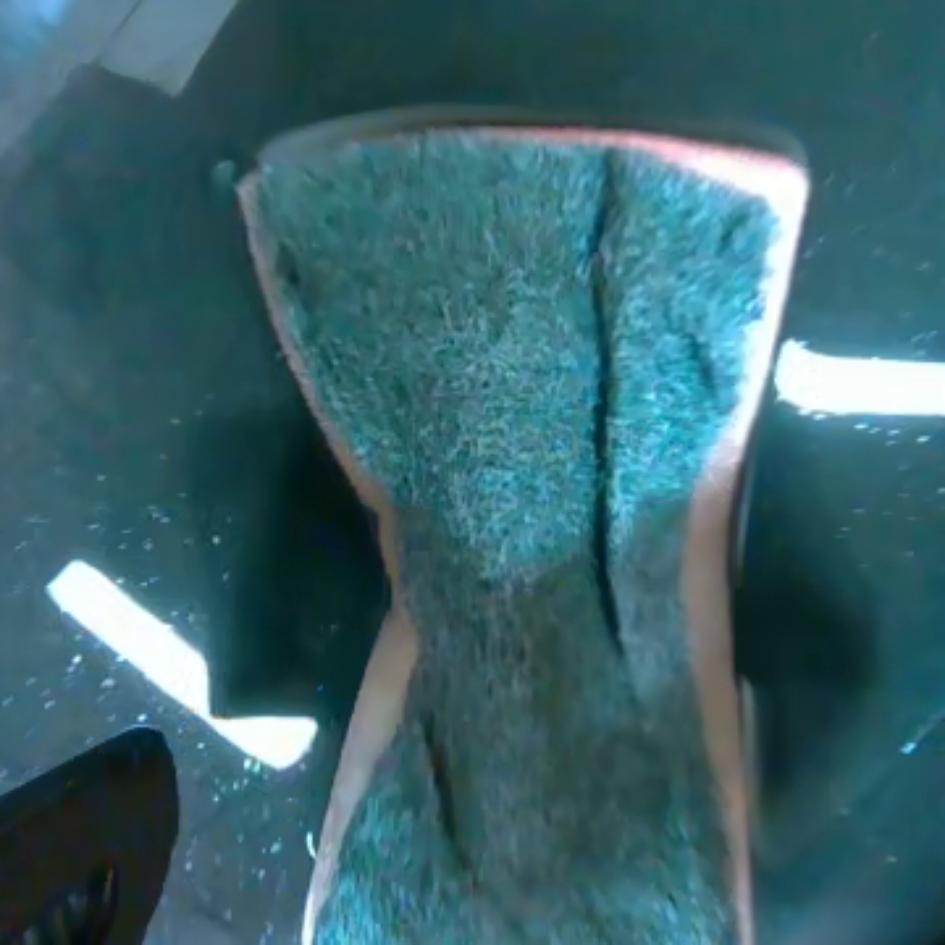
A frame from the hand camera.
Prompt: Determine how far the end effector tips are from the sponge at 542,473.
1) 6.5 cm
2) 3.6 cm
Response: 2

